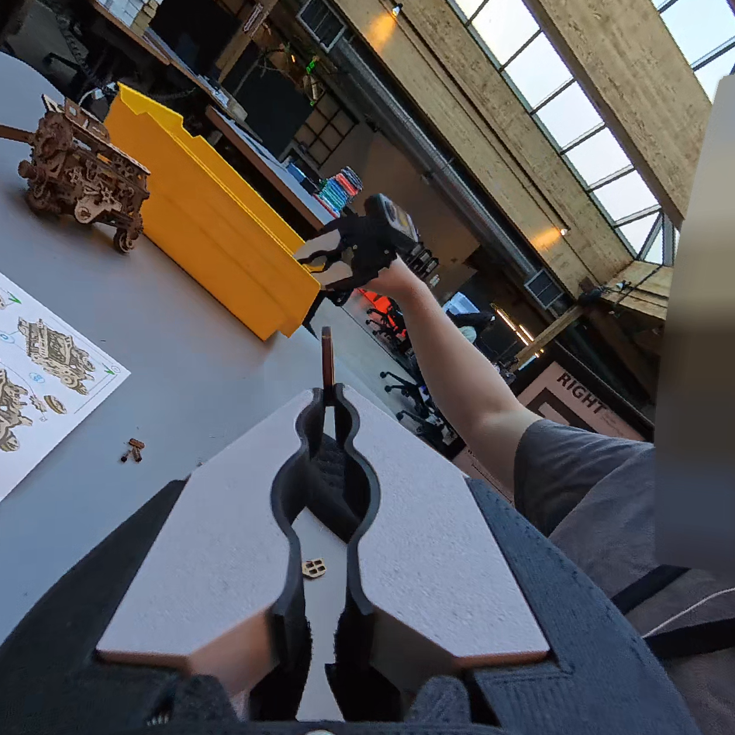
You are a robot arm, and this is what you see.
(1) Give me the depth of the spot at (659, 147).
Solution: 4307 mm
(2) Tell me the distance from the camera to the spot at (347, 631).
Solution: 278 mm
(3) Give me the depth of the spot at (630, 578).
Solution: 355 mm
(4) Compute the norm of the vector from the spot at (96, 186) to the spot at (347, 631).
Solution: 407 mm
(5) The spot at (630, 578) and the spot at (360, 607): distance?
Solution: 376 mm
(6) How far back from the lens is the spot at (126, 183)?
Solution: 423 mm
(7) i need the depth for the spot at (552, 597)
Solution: 69 mm
